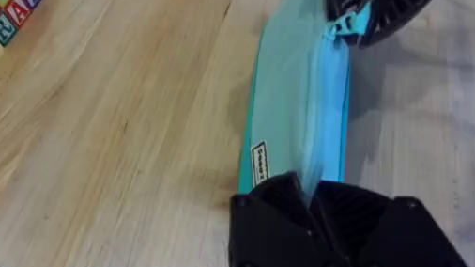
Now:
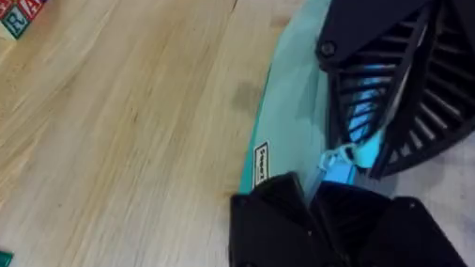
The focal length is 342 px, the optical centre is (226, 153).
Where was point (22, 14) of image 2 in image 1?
[10, 21]
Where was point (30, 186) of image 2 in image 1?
[16, 198]
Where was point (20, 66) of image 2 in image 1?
[7, 74]
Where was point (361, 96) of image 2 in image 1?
moved
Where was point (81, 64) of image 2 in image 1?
[69, 72]
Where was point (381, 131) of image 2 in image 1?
moved
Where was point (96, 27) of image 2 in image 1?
[85, 35]
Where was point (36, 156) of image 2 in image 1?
[22, 167]
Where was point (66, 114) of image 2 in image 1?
[53, 123]
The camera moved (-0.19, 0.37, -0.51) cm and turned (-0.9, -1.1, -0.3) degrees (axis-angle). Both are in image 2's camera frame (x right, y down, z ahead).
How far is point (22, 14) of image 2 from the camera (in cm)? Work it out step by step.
In image 1: (10, 21)
Lens distortion: small
Corrected for the turn = (10, 21) rotated by (0.9, 1.1, 0.3) degrees = (18, 15)
Parallax in x = 18 - 22 = -4 px, too small to triangulate
Estimated depth ≈ 38.3 cm
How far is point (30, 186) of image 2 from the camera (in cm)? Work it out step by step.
In image 1: (16, 198)
Lens distortion: small
Corrected for the turn = (16, 198) rotated by (0.9, 1.1, 0.3) degrees = (25, 191)
Parallax in x = 25 - 30 = -5 px, too small to triangulate
Estimated depth ≈ 30.4 cm
